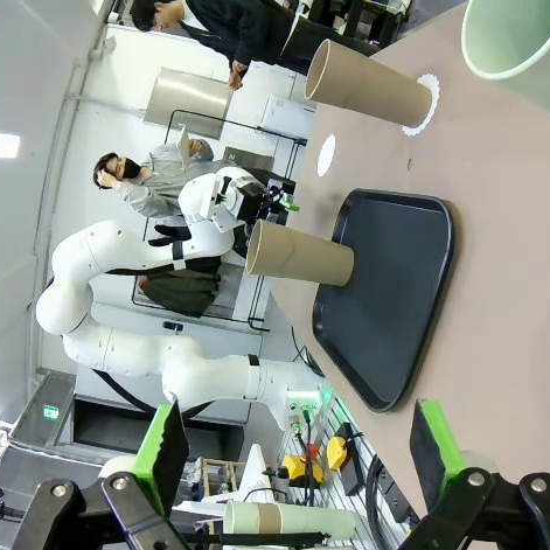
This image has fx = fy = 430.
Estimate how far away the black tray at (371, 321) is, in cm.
56.8
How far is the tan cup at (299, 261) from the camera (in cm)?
65.9
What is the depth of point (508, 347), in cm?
32.7
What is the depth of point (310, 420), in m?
0.989
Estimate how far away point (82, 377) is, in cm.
412.5
